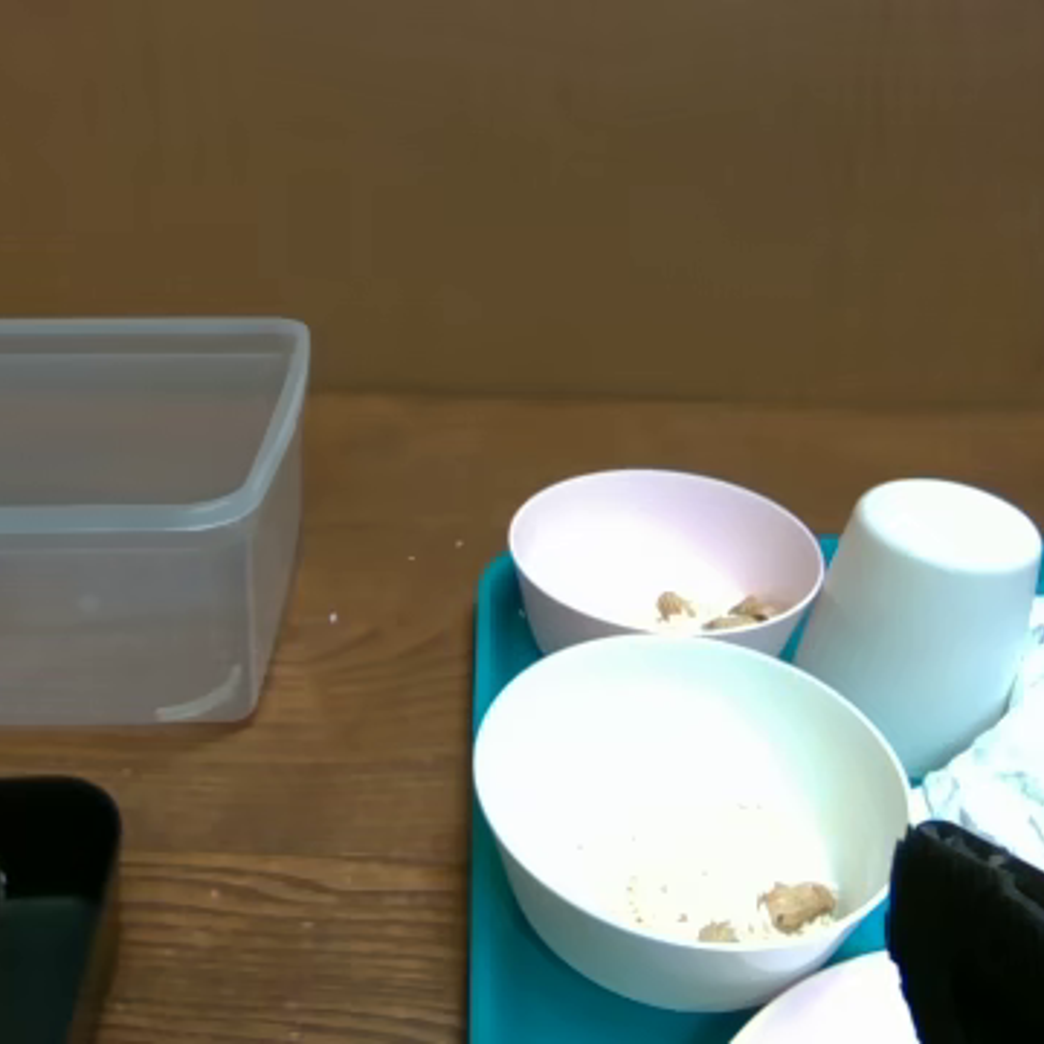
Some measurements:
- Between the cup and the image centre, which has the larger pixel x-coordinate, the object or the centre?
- the object
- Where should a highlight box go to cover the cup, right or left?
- right
